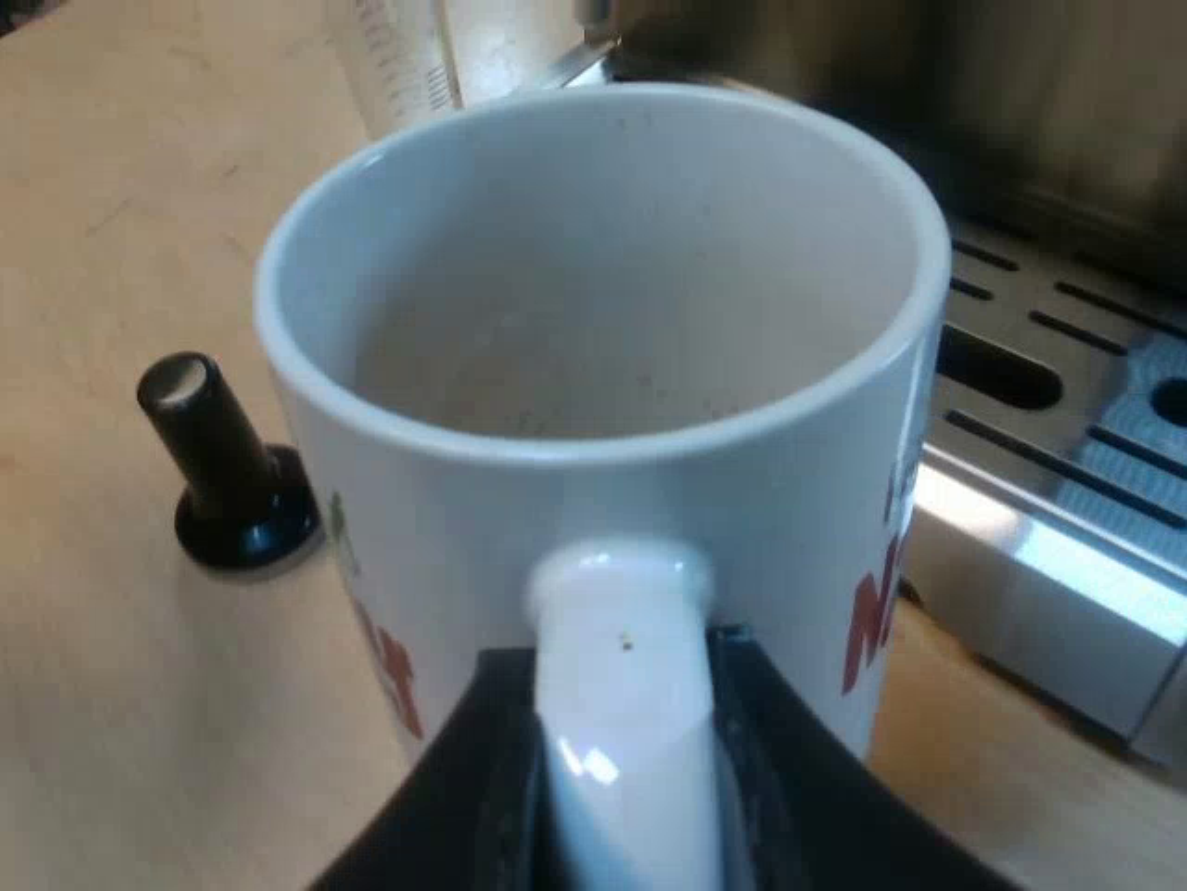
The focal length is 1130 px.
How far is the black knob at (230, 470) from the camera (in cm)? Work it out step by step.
Physical size ≈ 7.7 cm
Edge pixels: (194, 351), (263, 576)
Size in the image = sqrt((263 - 194)^2 + (576 - 351)^2) = 235 px
Depth = focal length * physical size / size in the image = 1130 * 7.7 / 235 = 37.0 cm
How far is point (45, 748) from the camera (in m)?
0.343
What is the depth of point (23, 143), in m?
0.567
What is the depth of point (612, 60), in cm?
44.2
